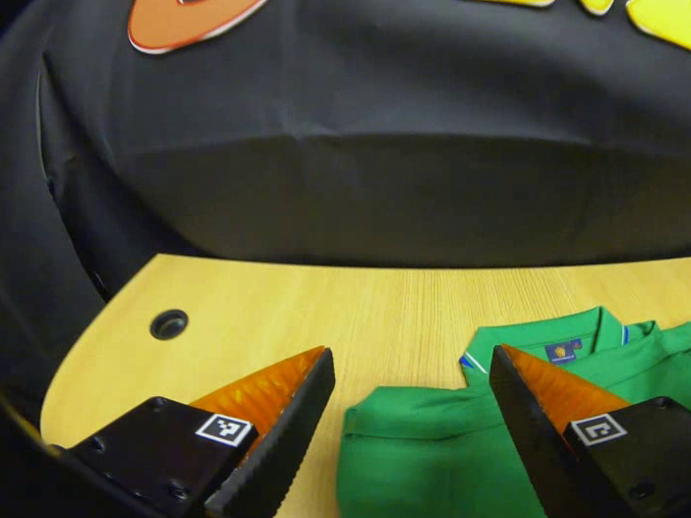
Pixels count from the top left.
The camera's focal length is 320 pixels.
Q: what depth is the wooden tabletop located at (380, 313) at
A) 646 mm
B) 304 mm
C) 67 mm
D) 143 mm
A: B
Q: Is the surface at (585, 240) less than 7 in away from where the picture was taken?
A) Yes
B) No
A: B
